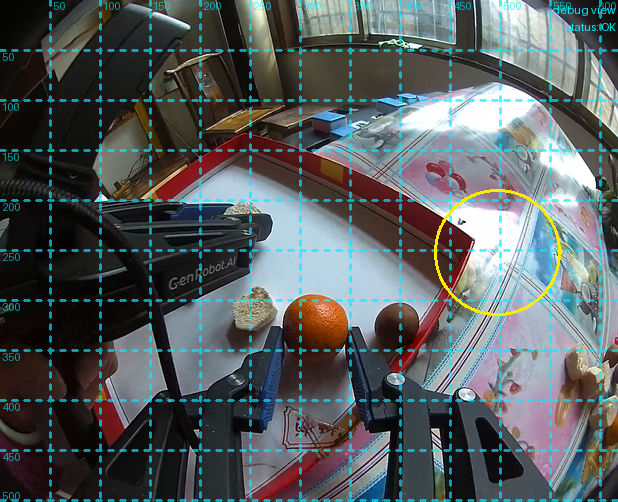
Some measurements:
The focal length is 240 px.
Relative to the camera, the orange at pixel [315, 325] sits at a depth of 10.6 cm.
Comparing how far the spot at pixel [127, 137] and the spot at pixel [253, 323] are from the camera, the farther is the spot at pixel [127, 137].
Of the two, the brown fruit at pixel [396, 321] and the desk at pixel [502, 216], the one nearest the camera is the brown fruit.
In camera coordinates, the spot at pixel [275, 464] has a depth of 9.8 cm.
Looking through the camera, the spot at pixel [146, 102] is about 101.9 cm away.
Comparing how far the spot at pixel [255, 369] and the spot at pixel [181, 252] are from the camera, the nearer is the spot at pixel [181, 252].
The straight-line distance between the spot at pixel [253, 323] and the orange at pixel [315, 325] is 4.1 cm.
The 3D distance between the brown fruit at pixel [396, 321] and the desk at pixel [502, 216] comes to 18.2 cm.
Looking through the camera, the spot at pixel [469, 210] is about 18.5 cm away.
